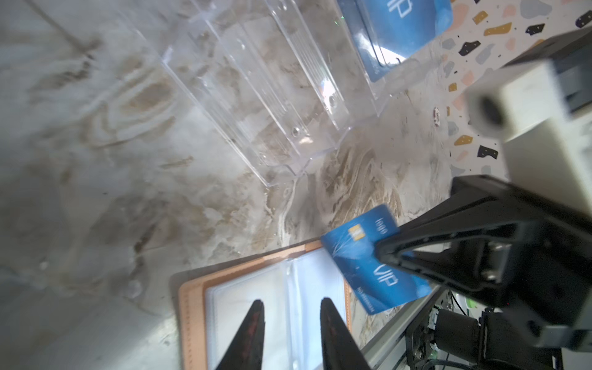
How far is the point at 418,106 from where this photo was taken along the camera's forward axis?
40.4cm

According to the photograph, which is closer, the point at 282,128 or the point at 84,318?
the point at 84,318

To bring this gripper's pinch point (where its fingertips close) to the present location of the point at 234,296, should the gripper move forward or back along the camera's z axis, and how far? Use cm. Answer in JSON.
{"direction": "forward", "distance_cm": 5.0}

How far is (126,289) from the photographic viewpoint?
0.353ft

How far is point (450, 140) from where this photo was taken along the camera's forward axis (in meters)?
0.581

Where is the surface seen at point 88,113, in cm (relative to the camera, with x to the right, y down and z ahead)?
(-9.9, -3.7, 10.1)

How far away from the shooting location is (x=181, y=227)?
0.411 ft

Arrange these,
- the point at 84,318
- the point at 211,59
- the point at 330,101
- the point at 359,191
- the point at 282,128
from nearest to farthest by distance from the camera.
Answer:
the point at 84,318
the point at 211,59
the point at 282,128
the point at 330,101
the point at 359,191

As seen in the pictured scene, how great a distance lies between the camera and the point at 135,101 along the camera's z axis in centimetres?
11.3

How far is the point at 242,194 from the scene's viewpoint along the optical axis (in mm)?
153

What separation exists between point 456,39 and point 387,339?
0.725m

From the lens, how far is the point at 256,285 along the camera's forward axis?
0.506 feet

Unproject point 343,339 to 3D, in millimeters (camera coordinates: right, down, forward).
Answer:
(17, 45, 69)

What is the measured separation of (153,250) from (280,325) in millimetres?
111

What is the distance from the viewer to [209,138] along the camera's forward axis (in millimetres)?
138

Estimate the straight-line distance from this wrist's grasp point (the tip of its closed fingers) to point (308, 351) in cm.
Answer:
12.6

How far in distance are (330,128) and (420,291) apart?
161 millimetres

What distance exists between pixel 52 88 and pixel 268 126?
11.7 centimetres

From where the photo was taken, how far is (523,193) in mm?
140

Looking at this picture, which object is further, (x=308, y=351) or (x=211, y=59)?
(x=308, y=351)

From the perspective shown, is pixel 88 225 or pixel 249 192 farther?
pixel 249 192

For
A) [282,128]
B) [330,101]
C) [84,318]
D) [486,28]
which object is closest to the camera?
[84,318]

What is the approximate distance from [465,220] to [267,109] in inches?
6.22

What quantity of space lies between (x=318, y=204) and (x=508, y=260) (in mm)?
134

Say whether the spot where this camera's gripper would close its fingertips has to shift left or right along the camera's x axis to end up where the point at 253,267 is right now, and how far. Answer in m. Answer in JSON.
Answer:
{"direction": "left", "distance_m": 0.028}

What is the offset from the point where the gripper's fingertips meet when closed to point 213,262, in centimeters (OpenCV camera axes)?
(-5.1, -0.9, 4.3)

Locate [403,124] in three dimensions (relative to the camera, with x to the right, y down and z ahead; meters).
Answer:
(0.188, -0.110, 0.352)
